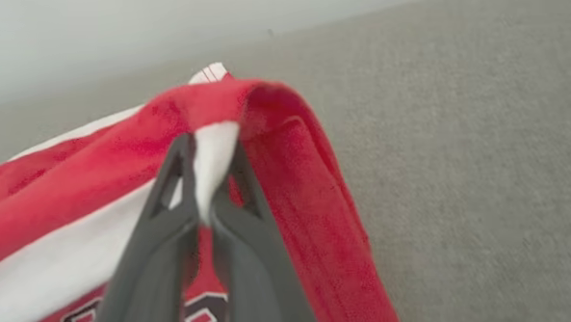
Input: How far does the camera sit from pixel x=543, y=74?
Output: 24.6 centimeters.
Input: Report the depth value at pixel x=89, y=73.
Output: 58.4 centimeters.
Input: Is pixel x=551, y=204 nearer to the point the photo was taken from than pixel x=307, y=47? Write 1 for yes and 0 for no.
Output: 1
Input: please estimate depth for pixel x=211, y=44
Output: 52.9 centimeters.
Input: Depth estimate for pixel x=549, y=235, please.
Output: 19.5 centimeters.
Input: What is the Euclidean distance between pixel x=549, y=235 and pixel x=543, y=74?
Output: 9.0 centimeters.
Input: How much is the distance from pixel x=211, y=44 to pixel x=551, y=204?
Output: 40.5 centimeters.
